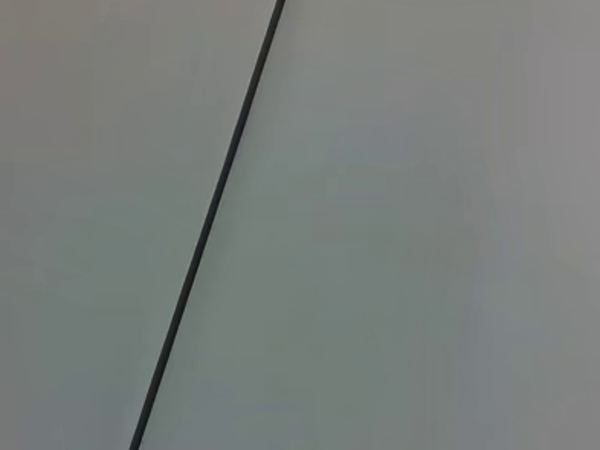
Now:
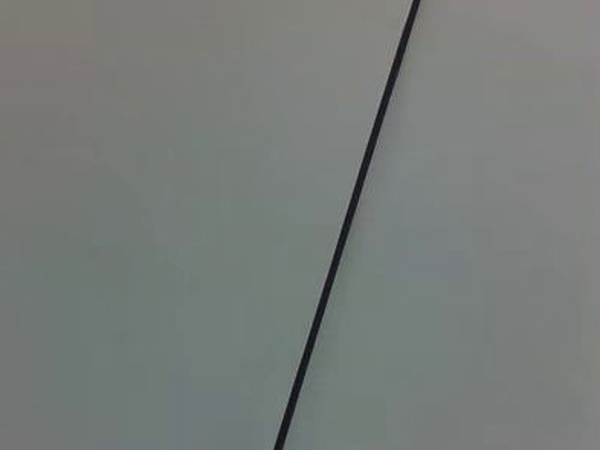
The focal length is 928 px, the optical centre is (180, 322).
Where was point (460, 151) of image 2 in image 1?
[349, 60]
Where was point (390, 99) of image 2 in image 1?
[280, 5]
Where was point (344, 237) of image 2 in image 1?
[230, 145]
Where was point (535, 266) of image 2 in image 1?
[419, 177]
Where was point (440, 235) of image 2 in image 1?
[327, 145]
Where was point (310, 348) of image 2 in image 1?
[194, 258]
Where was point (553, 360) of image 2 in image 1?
[433, 271]
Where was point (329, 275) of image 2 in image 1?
[214, 184]
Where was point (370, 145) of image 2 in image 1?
[258, 52]
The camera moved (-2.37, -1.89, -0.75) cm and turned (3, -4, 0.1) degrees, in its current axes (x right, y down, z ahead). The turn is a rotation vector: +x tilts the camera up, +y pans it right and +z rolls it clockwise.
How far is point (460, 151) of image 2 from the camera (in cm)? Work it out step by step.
Same point in image 1: (349, 60)
Lens distortion: small
Corrected for the turn = (349, 60) rotated by (-3, 4, -0.1) degrees = (414, 108)
Parallax in x = 414 − 460 = -46 px
Pixels from centre = 414 − 180 = 234 px
Depth = (focal length × move right − pixels from centre × move ahead) ÷ parallax = (928 × (-2.37) − 234 × (-0.75)) ÷ (-46) = (-2199.36 − (-175.5)) ÷ (-46) = -2023.86 ÷ (-46) = 44.0 cm
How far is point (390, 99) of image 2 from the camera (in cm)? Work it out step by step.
Same point in image 1: (280, 5)
Lens distortion: small
Corrected for the turn = (280, 5) rotated by (-3, 4, -0.1) degrees = (343, 55)
Parallax in x = 343 − 390 = -47 px
Pixels from centre = 343 − 180 = 163 px
Depth = (focal length × move right − pixels from centre × move ahead) ÷ parallax = (928 × (-2.37) − 163 × (-0.75)) ÷ (-47) = (-2199.36 − (-122.25)) ÷ (-47) = -2077.11 ÷ (-47) = 44.2 cm
